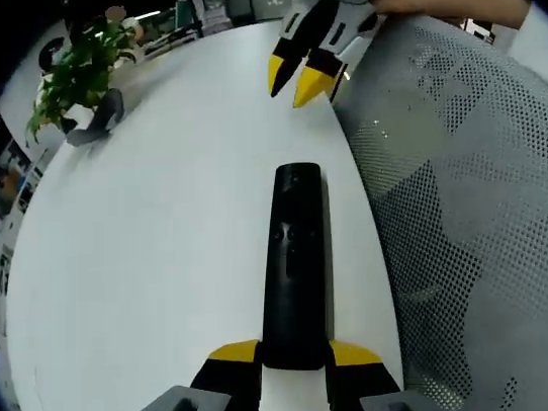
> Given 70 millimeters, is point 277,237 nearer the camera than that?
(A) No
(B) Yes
A
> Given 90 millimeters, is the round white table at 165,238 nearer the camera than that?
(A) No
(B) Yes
A
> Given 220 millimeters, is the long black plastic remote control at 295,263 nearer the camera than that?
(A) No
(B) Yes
B
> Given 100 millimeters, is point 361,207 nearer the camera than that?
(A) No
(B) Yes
A
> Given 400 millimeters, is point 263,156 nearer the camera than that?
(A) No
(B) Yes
B
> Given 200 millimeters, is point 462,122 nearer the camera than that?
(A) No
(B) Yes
B
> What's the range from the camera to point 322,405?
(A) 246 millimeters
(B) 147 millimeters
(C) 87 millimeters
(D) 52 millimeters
C
